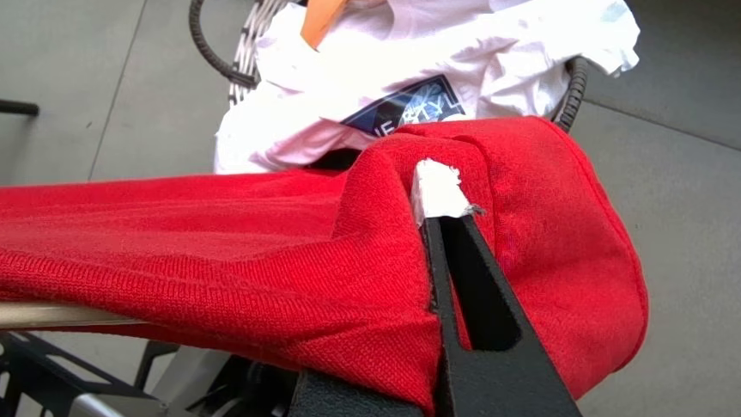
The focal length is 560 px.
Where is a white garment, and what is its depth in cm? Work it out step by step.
Location: (453, 52)
Edge pixels: (259, 83), (628, 9)
Apparent size = sqrt((628 - 259)^2 + (83 - 9)^2) = 376 px
True size ≈ 39.2 cm
Depth = focal length * true size / apparent size = 560 * 39.2 / 376 = 58.4 cm
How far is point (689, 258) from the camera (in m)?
0.79
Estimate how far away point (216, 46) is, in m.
1.06
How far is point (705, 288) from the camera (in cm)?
77.8
